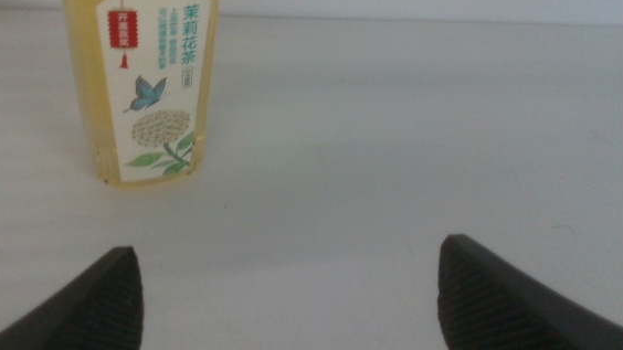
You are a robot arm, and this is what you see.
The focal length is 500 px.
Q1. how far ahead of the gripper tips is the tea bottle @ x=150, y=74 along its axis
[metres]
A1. The tea bottle @ x=150, y=74: 0.123 metres.

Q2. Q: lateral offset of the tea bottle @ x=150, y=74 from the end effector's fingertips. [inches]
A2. From here, 2.4 inches to the left.

